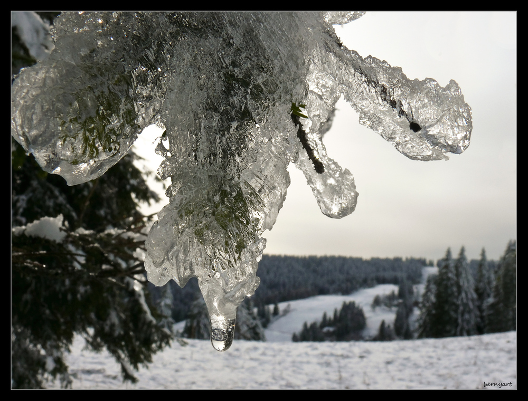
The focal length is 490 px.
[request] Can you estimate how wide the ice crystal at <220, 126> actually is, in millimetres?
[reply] Roughly 280 mm
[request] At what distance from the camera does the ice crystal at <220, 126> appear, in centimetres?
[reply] Roughly 30 cm
